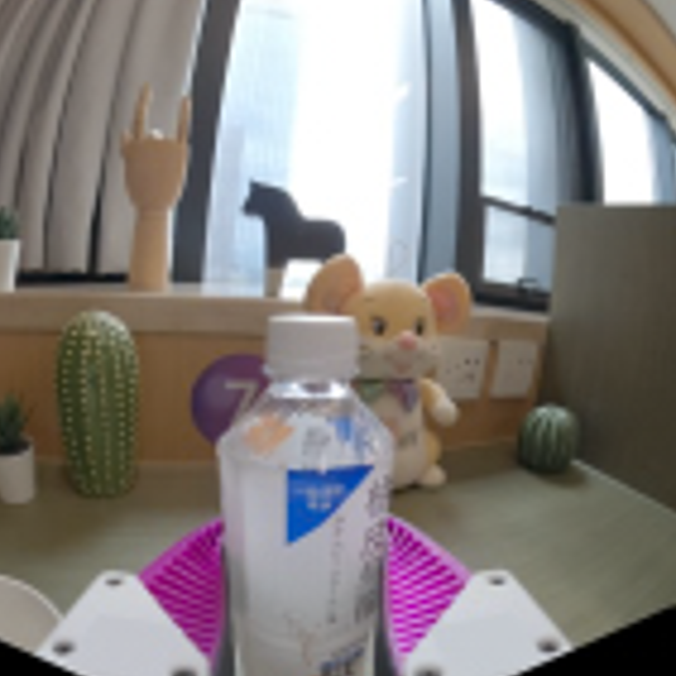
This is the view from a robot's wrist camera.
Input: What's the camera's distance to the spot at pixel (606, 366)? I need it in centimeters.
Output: 53.1 centimeters.
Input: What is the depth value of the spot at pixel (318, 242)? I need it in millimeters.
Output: 542 millimeters.
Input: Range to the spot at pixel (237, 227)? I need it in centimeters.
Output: 99.7 centimeters.
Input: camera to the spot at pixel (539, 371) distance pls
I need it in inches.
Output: 25.6 inches.
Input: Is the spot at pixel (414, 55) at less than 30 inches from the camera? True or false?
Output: False.
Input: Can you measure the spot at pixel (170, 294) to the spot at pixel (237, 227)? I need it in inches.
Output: 23.8 inches.
